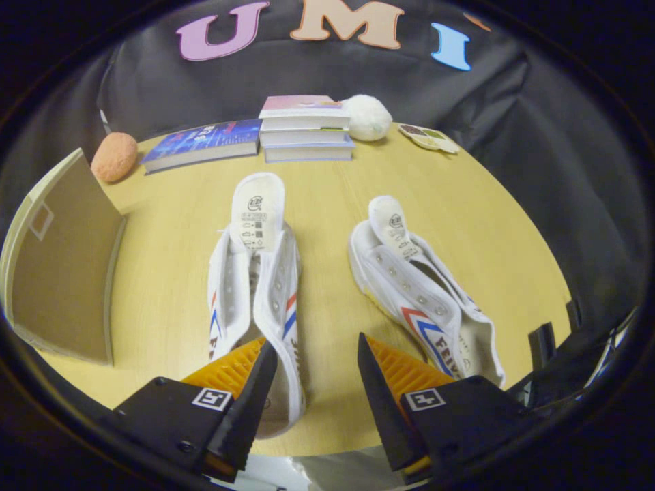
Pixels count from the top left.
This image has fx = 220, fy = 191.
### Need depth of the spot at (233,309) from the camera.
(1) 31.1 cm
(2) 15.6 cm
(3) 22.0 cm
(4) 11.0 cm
2

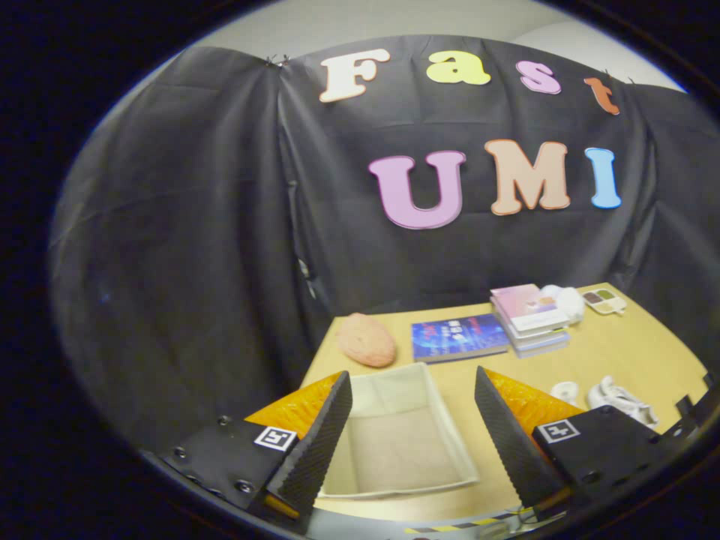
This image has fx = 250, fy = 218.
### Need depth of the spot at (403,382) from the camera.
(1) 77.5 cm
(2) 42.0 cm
2

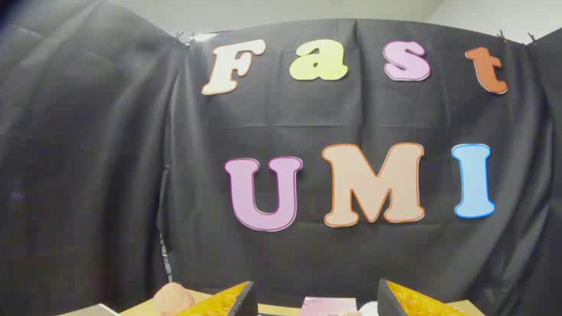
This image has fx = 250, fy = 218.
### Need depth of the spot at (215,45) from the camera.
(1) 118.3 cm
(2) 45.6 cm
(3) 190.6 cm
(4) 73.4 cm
1

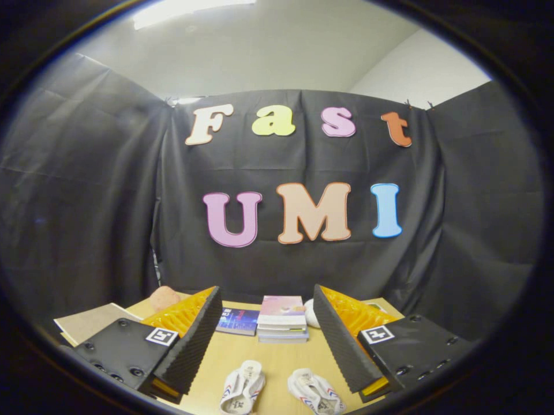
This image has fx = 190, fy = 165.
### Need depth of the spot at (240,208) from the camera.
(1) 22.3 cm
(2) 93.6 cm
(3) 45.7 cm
2

